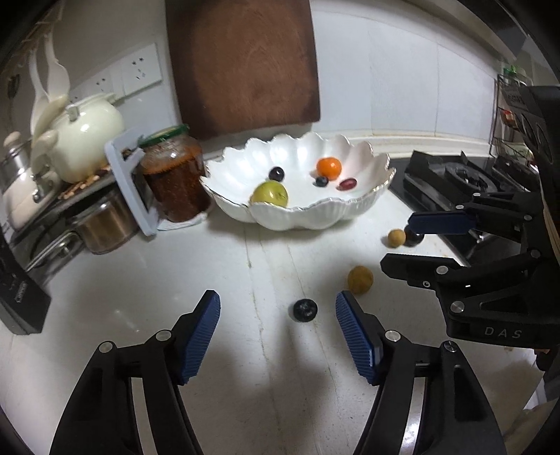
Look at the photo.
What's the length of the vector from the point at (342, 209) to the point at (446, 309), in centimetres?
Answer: 15.3 cm
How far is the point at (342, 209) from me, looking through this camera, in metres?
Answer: 0.213 m
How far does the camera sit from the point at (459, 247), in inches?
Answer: 8.4 in
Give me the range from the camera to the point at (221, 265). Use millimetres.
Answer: 250 mm
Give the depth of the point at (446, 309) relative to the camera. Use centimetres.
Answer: 7.4 cm
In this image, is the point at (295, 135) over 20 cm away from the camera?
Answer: yes
